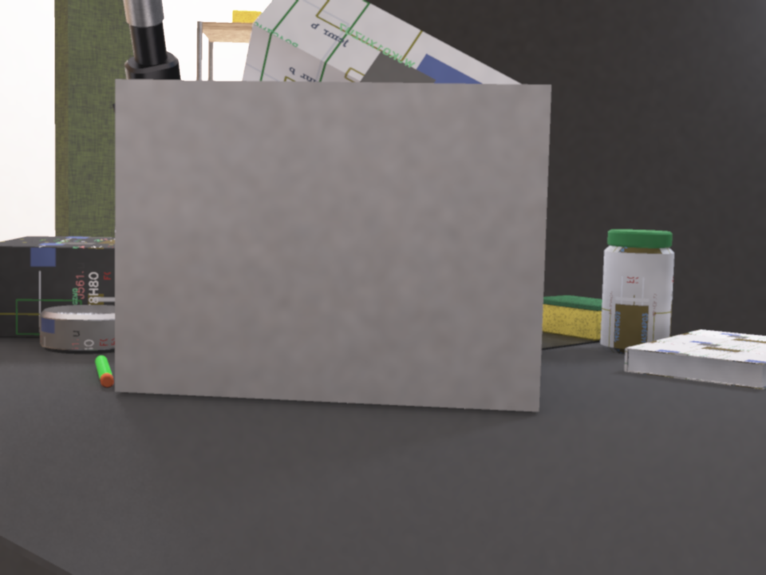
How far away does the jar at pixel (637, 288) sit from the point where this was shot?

100.6 centimeters

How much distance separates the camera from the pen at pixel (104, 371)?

80.6 centimeters

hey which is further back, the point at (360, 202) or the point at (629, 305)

The point at (629, 305)

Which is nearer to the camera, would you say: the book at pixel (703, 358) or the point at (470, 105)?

The point at (470, 105)

